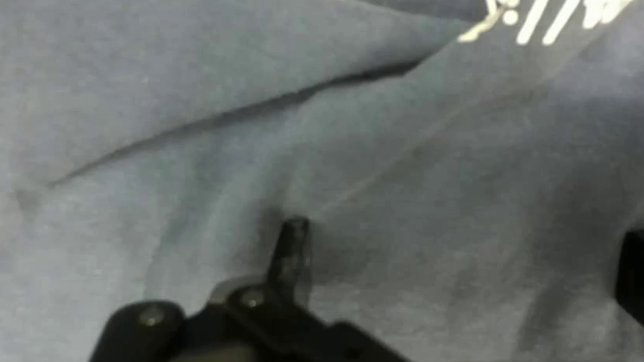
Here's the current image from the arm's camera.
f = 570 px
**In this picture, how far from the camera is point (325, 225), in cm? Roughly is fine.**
approximately 15 cm

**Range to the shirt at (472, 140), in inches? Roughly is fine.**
approximately 6 in

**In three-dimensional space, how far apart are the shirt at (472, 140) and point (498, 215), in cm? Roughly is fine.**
approximately 2 cm

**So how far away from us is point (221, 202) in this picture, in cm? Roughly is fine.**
approximately 15 cm

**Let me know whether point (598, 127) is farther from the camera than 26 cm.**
no

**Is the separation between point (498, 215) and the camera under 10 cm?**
no

